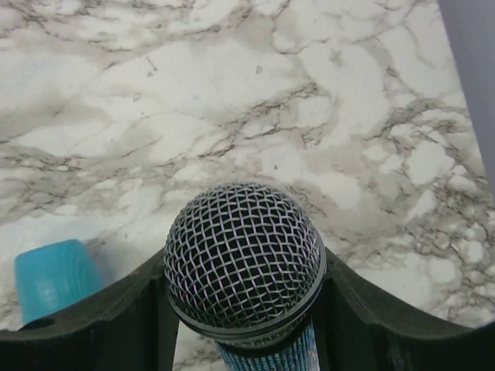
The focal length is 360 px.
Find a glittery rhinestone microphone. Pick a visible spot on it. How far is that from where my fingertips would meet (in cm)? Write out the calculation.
Where the fingertips would meet: at (247, 255), depth ≈ 14.9 cm
Glittery rhinestone microphone: at (246, 251), depth ≈ 10.1 cm
Forward = object depth - fingertip depth = 10.1 - 14.9 = -4.8 cm
Right of the fingertips ≈ 0.2 cm
Down from the fingertips ≈ -0.8 cm
Distance = sqrt(forward^2 + right^2 + down^2) = sqrt((-4.8)^2 + 0.2^2 + (-0.8)^2) = 4.9 cm
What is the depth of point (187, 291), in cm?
10.5
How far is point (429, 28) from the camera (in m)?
0.375
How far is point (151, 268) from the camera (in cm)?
11.5
